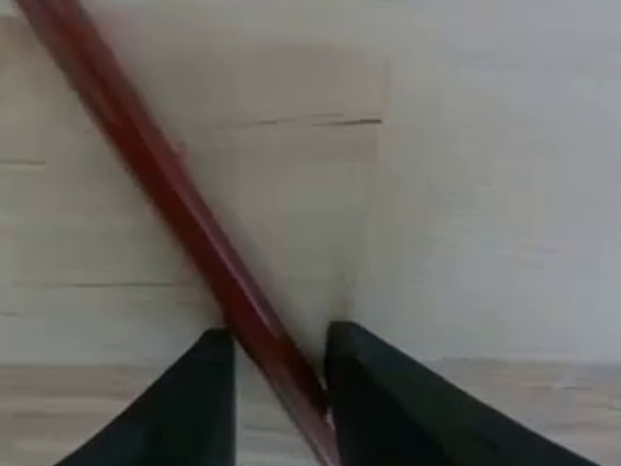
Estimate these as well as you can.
which of the point at column 21, row 340 and the point at column 160, row 400 does the camera see from farther away

point at column 21, row 340

What's the distance to the pencil near column 119, row 108 from the camera position in inches? A rough figure will do.

3

Tell me the distance from the viewpoint to the point at column 150, row 139. I need it in inches. A rough figure will do.

4

Estimate the distance from the camera to the point at column 586, row 59. I need it in inches. A rough figure will do.

4

Depth reading at the point at column 564, row 388 in inches? A rough figure will do.

4

Tell me how far it is between the point at column 586, row 59 and the point at column 160, row 400. I need it in inches. A rough figure will do.

3

